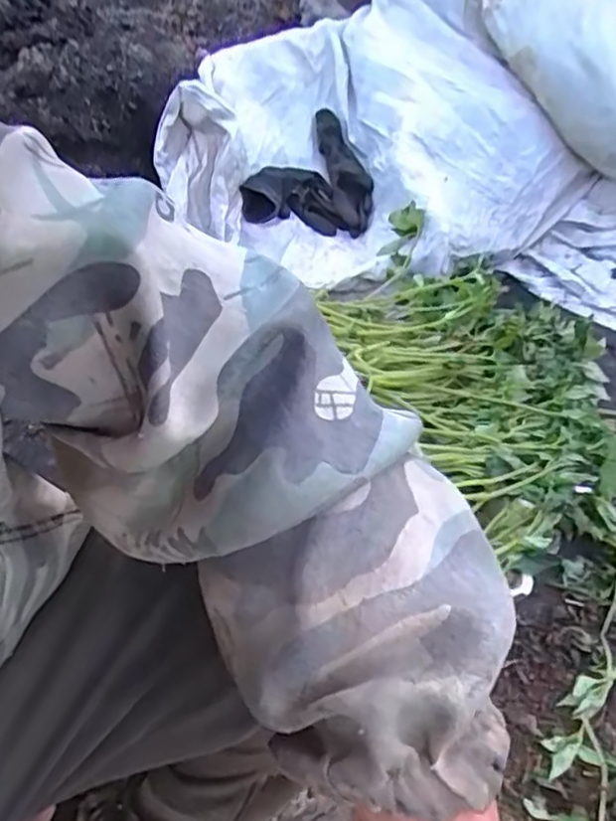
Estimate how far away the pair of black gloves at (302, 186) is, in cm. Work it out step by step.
Edge pixels: (239, 187), (373, 187)
Real span ≈ 22.5 cm
Span in the image = 373 - 239 = 134 px
Focal length ≈ 660 px
Depth = focal length * real span / span in the image = 660 * 22.5 / 134 = 110.8 cm
